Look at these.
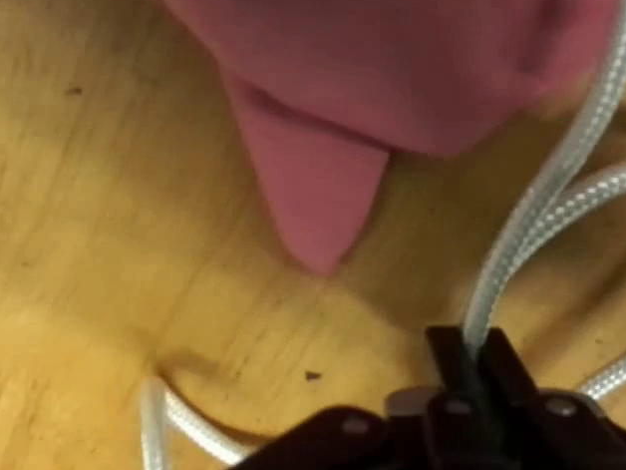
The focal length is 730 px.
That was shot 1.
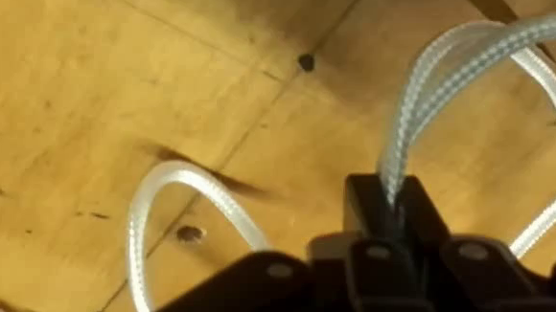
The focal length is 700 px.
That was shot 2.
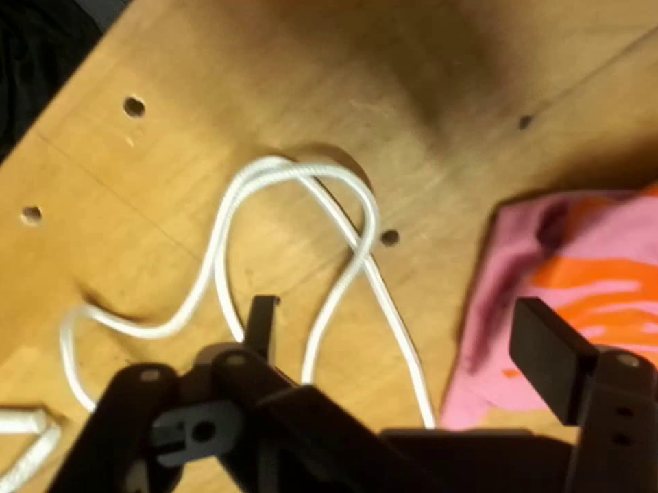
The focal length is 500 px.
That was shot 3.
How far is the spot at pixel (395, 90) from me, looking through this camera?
About 8.2in.
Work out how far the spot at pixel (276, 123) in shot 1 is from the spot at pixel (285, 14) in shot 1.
About 1.2in.
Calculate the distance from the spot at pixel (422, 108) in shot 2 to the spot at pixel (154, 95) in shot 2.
I get 3.6in.
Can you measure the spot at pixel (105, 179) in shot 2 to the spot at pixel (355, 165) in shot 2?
That's roughly 3.4in.
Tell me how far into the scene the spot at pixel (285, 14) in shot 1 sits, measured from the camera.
5.2in.
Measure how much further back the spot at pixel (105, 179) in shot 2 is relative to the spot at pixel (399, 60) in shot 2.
Just about 1.4in.
